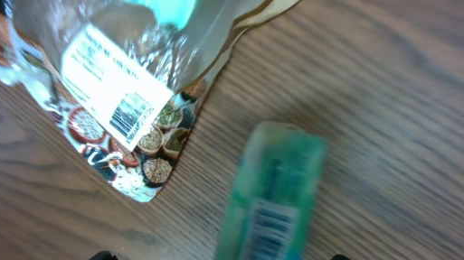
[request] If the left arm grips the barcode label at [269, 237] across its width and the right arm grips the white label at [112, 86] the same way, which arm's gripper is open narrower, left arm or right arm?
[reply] left arm
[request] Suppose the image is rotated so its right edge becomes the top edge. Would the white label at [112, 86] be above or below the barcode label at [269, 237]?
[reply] below
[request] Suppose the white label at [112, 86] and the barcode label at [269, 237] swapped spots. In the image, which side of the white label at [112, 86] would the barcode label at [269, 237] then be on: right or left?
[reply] left
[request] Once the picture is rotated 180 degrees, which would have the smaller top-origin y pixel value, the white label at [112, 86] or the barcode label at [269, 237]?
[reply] the barcode label
